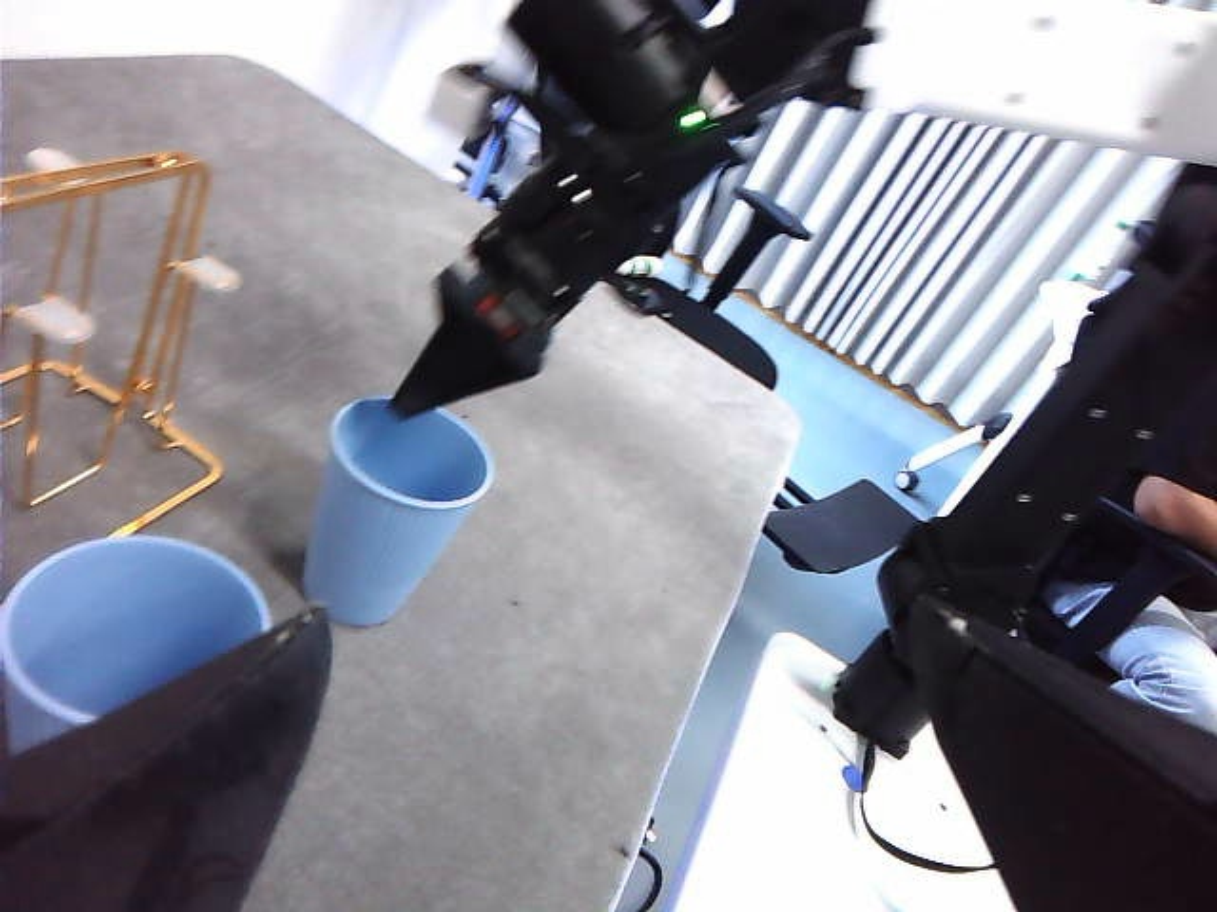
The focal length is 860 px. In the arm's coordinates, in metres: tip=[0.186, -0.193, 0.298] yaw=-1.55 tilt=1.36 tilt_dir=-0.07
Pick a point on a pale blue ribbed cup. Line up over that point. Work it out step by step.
Pale blue ribbed cup: at (390, 542)
Spot straight below the gripper: below the picture
Gap right in the picture ≈ -0.037 m
Gap up in the picture ≈ 0.239 m
Picture right, in the arm's axes = (cos(yaw), sin(yaw)) = (cos(-1.55), sin(-1.55)) = (0.021, -1.000)
Picture up, in the arm's axes = (-sin(yaw), cos(yaw)) = (1.000, 0.021)
Move = gap right × picture right + gap up × picture up = -0.037 × (0.021, -1.000) + 0.239 × (1.000, 0.021) = (0.238, 0.042) m
New position = tip + move = (0.186, -0.193) + (0.238, 0.042) = (0.424, -0.151) m
Distance to move = √(0.238² + 0.042²) = 0.242 m
Lined up before moving (within 0.02 m)? 0.242 ≥ 0.02, so no
